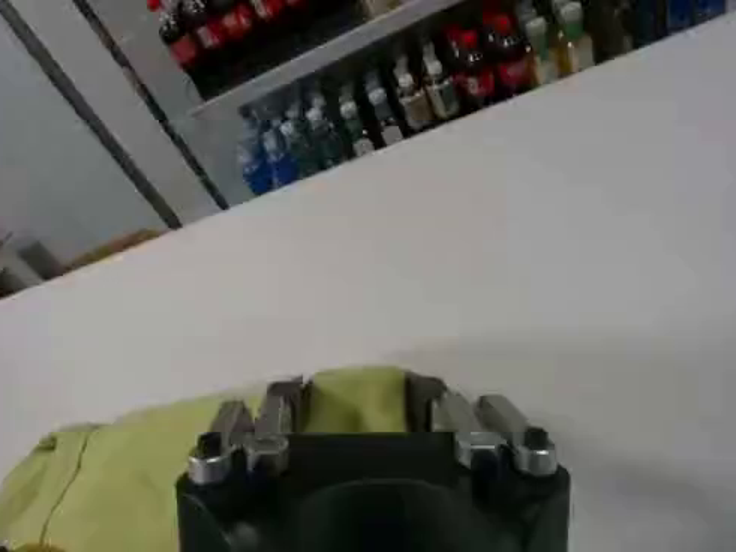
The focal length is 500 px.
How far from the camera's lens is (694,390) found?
19.6cm

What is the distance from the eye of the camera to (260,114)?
4.610 feet

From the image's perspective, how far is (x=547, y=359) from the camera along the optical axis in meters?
0.233

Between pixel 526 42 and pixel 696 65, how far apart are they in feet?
2.639

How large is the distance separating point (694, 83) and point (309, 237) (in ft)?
0.936

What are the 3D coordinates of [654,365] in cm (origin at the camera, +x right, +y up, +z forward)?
(11.9, -3.7, 21.0)

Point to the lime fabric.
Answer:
(354, 398)

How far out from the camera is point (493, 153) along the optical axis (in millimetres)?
374

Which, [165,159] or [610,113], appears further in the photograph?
[165,159]

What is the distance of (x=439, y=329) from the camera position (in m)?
0.274

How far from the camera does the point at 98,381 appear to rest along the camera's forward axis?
1.246ft

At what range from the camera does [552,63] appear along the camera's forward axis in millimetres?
1083

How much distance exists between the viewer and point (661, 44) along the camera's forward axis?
0.388 m

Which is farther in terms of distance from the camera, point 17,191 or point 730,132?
point 17,191

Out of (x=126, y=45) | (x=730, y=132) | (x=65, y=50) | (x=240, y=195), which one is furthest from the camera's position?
(x=65, y=50)

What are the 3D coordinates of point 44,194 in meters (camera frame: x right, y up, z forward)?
(-1.345, 0.339, 1.989)

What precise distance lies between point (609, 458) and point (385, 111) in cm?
107.3

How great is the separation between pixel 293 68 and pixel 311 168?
0.858ft
